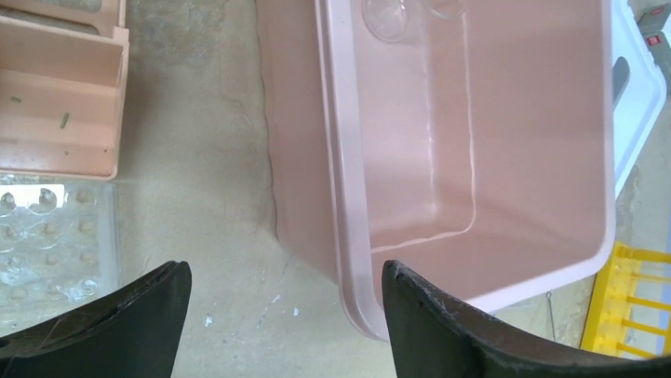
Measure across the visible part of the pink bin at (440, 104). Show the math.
Real size ≈ 22.7 cm
Opposite edges: (271, 157), (611, 150)
Size in pixels = √((611 - 271)² + (157 - 150)²) = 340 px
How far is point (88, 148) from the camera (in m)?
0.251
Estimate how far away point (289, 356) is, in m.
0.324
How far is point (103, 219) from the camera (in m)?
0.258
